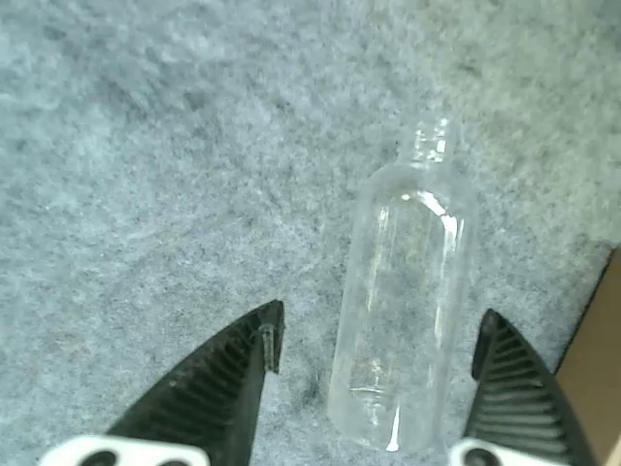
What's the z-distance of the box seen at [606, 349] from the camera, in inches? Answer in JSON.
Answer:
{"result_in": 7}
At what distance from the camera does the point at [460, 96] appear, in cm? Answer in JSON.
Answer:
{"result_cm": 17}
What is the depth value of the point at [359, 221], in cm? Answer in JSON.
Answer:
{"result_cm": 17}
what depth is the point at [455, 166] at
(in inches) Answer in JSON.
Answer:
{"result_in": 7}
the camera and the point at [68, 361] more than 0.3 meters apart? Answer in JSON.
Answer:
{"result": false}
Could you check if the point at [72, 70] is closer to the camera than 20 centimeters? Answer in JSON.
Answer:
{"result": true}
